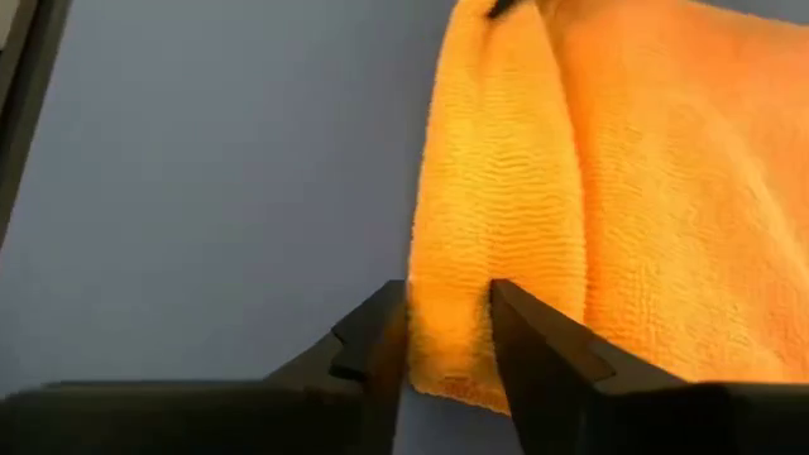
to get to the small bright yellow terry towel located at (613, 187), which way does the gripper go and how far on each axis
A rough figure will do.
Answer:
5 centimeters right, 3 centimeters up and 2 centimeters forward
